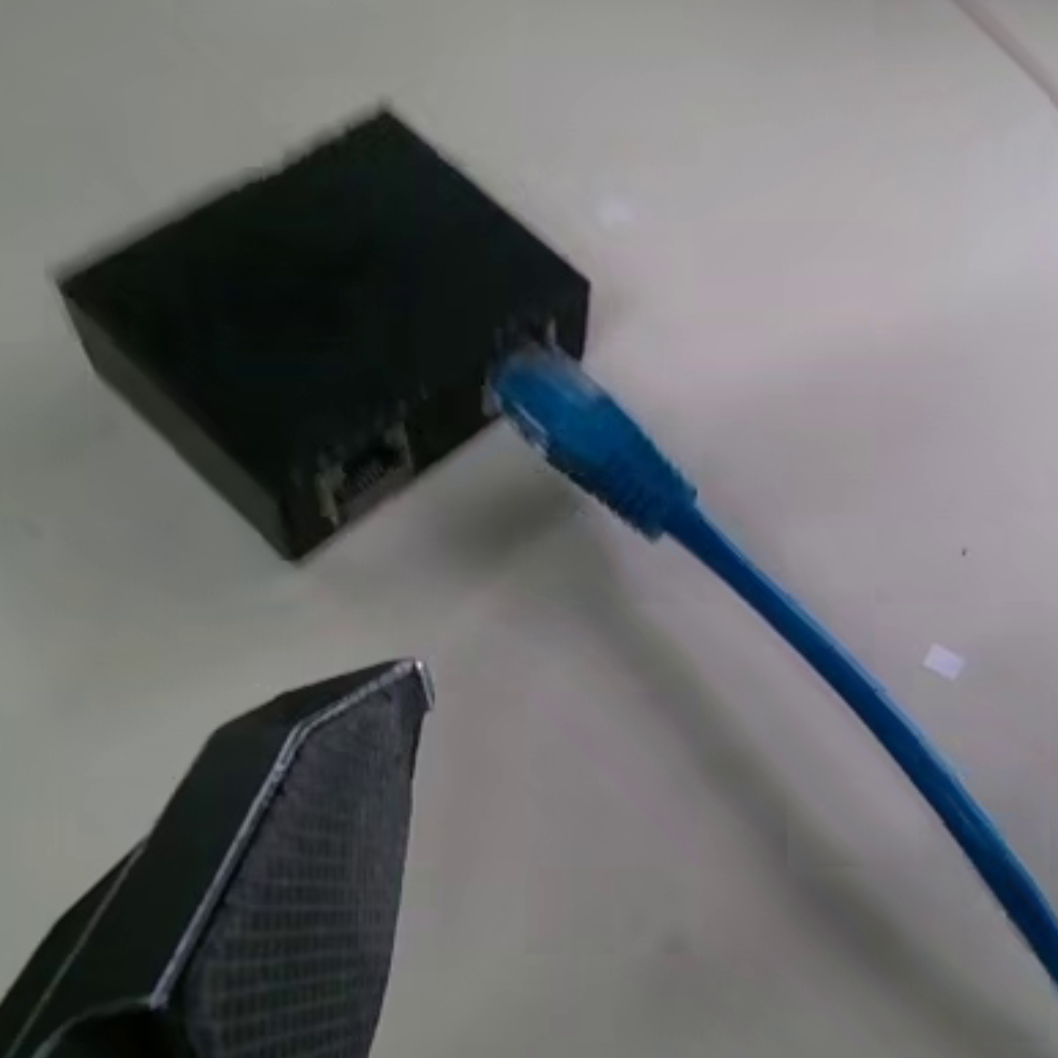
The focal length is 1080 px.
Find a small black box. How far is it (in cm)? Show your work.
Position in the image: (307, 332)
Edges: (163, 430), (489, 200)
Apparent span = √((489 - 163)² + (430 - 200)²) = 399 px
True span ≈ 6.3 cm
Depth = focal length × true span / apparent span = 1080 × 6.3 / 399 = 17.1 cm
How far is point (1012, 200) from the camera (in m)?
0.228
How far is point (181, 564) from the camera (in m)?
0.161
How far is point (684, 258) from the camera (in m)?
0.203
